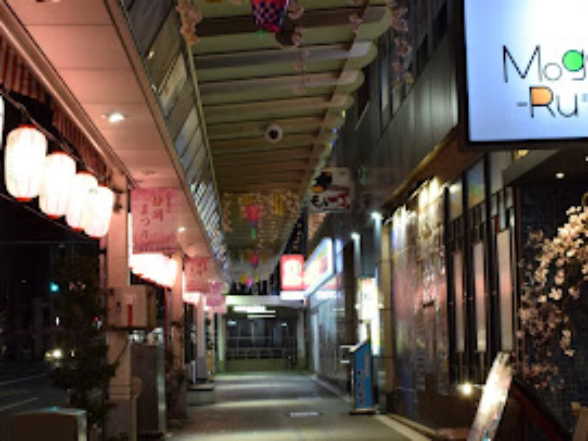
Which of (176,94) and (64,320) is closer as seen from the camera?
(64,320)

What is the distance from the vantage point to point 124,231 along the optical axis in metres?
14.6

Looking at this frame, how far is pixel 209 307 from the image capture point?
42.4 m

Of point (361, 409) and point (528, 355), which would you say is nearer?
point (528, 355)

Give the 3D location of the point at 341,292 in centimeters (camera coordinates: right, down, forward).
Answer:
(155, 234, 3342)

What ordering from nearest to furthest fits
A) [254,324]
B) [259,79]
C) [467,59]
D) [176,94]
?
[467,59]
[176,94]
[259,79]
[254,324]

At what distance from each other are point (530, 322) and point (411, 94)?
7260 millimetres

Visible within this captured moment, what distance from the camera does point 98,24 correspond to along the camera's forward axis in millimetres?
8409

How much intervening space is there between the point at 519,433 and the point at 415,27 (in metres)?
8.32

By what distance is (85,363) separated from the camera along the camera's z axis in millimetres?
11143

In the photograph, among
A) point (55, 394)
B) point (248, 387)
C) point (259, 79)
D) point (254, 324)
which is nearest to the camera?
point (259, 79)

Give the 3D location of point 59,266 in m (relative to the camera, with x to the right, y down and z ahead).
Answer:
(-2.66, 0.52, 11.68)

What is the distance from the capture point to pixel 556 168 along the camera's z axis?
34.6ft

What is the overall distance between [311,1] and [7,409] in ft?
53.8

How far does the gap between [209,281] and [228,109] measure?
13.2 meters

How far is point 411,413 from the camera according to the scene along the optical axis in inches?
825

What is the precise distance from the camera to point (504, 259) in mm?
12759

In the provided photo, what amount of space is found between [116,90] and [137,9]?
119cm

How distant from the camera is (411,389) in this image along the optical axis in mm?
20930

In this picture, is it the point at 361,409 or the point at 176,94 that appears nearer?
the point at 176,94

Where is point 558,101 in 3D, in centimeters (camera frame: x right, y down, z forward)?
(203, -91, 800)

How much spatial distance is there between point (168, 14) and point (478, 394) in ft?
20.8

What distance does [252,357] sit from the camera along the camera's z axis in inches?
2439
